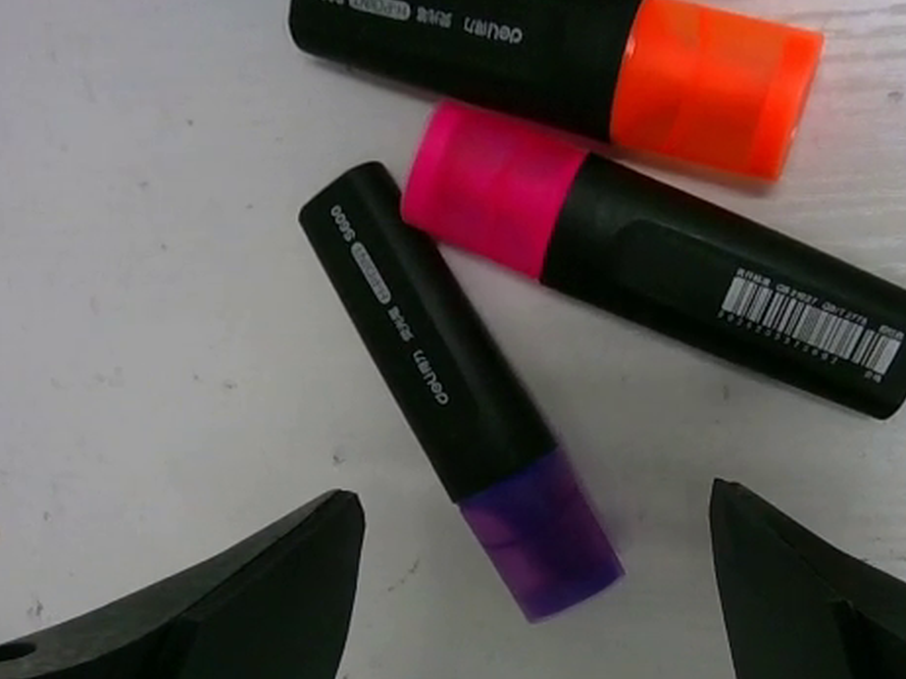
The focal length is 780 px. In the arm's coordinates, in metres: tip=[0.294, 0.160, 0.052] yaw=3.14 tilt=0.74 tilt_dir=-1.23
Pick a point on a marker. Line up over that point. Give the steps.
Marker: pixel (630, 67)
Spot straight below the gripper: (562, 477)
Gap right in the image: about 0.016 m
Gap up in the image: about 0.079 m
Image right, in the arm's axes = (cos(yaw), sin(yaw)) = (cos(3.14), sin(3.14)) = (-1.000, 0.002)
Image up, in the arm's axes = (-sin(yaw), cos(yaw)) = (-0.002, -1.000)
Move = gap right * image right + gap up * image up = 0.016 * (-1.000, 0.002) + 0.079 * (-0.002, -1.000) = (-0.016, -0.079) m
Goal = tip + move = (0.294, 0.160) + (-0.016, -0.079) = (0.278, 0.081) m
Distance to move = sqrt((-0.016)^2 + (-0.079)^2) = 0.081 m
Lined up before moving (within 0.02 m)? 0.081 >= 0.02, so no
